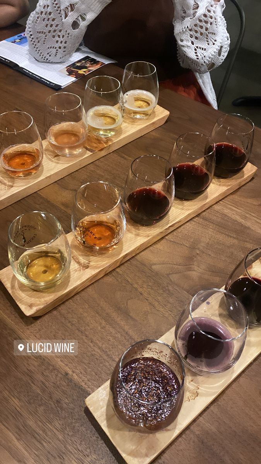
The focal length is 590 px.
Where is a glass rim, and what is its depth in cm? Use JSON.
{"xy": [180, 362], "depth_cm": 59.6}
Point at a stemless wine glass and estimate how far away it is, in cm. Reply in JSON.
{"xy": [147, 386], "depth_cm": 60.3}
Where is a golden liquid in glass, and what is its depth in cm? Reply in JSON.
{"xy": [41, 266], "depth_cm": 71.3}
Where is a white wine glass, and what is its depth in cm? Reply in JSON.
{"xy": [38, 250], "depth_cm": 71.3}
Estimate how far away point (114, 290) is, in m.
0.724
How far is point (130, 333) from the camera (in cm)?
68.3
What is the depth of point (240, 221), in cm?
81.7
